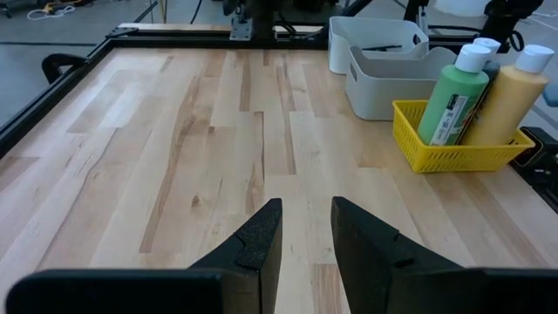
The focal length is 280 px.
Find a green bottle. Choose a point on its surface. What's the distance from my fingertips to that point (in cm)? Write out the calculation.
Where the fingertips would meet: pixel (307, 209), depth ≈ 11.0 cm
Green bottle: pixel (462, 83), depth ≈ 30.6 cm
Forward = object depth − fingertip depth = 30.6 − 11.0 = 19.6 cm
Right of the fingertips ≈ 18.8 cm
Down from the fingertips ≈ -10.3 cm
Distance = √(forward² + right² + down²) = √(19.6² + 18.8² + (-10.3)²) = 29.0 cm
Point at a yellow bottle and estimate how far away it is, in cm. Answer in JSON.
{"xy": [520, 83], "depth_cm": 31.1}
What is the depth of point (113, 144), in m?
0.421
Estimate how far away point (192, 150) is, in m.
0.417
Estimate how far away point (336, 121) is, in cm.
48.2
